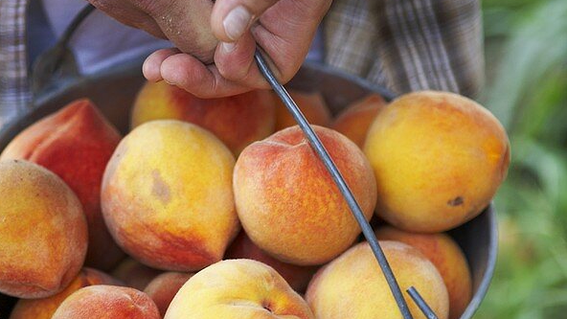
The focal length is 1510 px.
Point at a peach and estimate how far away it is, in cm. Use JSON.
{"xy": [74, 163], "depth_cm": 86.3}
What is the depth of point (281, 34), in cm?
81.2
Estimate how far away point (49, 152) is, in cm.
85.6
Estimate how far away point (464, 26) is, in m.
1.030
